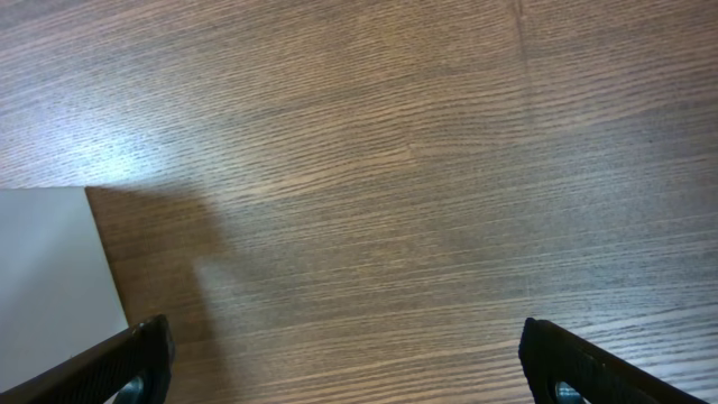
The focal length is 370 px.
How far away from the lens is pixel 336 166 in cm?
22.8

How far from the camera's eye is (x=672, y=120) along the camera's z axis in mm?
209

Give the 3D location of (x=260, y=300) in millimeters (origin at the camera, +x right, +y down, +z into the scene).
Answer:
(-62, 65, 239)

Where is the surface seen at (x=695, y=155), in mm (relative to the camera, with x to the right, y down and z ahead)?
(197, -26, 209)

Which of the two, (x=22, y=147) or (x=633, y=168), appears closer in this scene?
(x=633, y=168)

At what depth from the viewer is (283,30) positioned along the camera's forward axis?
0.225 metres

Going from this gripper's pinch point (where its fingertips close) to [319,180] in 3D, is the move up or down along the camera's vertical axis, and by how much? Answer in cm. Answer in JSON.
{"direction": "up", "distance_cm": 4.8}

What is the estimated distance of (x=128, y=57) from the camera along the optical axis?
23.5cm

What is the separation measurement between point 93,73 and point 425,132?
221 mm

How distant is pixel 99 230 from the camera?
0.245 metres

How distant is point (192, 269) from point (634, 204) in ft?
0.916

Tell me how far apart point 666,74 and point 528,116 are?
0.261 feet

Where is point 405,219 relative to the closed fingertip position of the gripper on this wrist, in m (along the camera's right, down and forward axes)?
(0.031, -0.023, 0.132)

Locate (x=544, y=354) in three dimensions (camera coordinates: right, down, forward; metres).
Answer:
(0.044, 0.036, 0.085)

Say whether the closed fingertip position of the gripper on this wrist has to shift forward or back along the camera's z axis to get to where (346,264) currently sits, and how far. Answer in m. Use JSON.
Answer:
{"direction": "forward", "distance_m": 0.137}

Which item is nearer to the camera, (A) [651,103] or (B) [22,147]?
(A) [651,103]

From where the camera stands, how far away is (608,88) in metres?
0.210

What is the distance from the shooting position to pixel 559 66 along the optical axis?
21.2 cm

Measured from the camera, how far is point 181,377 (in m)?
0.249

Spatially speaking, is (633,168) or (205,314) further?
(205,314)

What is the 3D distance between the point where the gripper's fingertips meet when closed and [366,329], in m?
0.148

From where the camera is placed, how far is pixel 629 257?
0.217 meters

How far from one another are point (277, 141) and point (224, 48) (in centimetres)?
6.8

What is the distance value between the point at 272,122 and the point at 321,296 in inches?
4.54

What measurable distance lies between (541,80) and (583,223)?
0.090 metres
